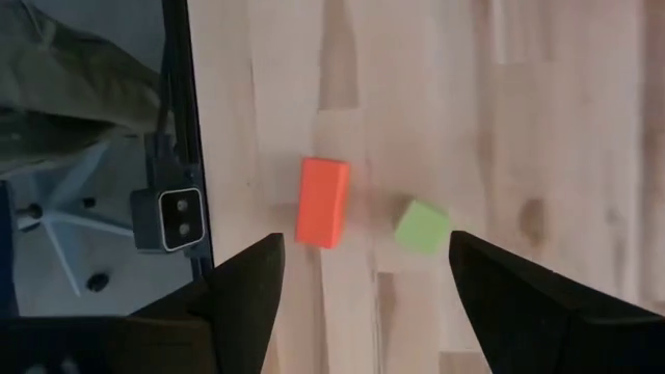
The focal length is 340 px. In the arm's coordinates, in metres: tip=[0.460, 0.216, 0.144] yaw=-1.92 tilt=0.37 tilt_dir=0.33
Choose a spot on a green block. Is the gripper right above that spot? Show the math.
Green block: at (423, 226)
Going straight down, the gripper lands at: (401, 199)
Gap right in the image ~ 0.016 m
Gap up in the image ~ -0.015 m
Image right, in the arm's axes = (cos(yaw), sin(yaw)) = (cos(-1.92), sin(-1.92)) = (-0.342, -0.940)
Image up, in the arm's axes = (-sin(yaw), cos(yaw)) = (0.940, -0.342)
Move = gap right * image right + gap up * image up = 0.016 * (-0.342, -0.940) + (-0.015) * (0.940, -0.342) = (-0.020, -0.010) m
Target = tip + move = (0.460, 0.216) + (-0.020, -0.010) = (0.440, 0.206) m
Length of the move = sqrt((-0.020)**2 + (-0.010)**2) = 0.022 m
Lined up (within 0.02 m)? 0.022 >= 0.02, so no
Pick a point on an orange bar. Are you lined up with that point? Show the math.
Orange bar: at (324, 180)
Going straight down, the gripper lands at: (401, 199)
Gap right in the image ~ -0.051 m
Gap up in the image ~ 0.014 m
Image right, in the arm's axes = (cos(yaw), sin(yaw)) = (cos(-1.92), sin(-1.92)) = (-0.342, -0.940)
Image up, in the arm's axes = (-sin(yaw), cos(yaw)) = (0.940, -0.342)
Move = gap right * image right + gap up * image up = -0.051 * (-0.342, -0.940) + 0.014 * (0.940, -0.342) = (0.031, 0.043) m
Target = tip + move = (0.460, 0.216) + (0.031, 0.043) = (0.491, 0.259) m
Length of the move = sqrt(0.031**2 + 0.043**2) = 0.053 m
Lined up (within 0.02 m)? 0.053 >= 0.02, so no
